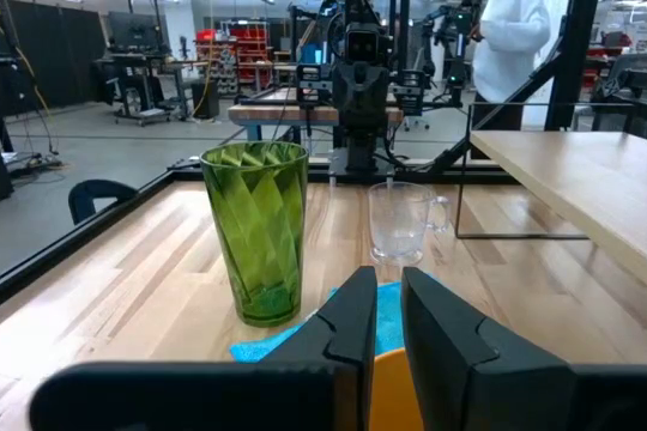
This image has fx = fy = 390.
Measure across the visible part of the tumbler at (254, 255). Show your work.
Real span ≈ 17.3 cm
Edge pixels: (254, 141), (254, 325)
Apparent span = 325 - 141 = 184 px
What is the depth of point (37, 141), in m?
3.840
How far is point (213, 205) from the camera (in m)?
0.326
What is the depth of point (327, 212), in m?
0.620
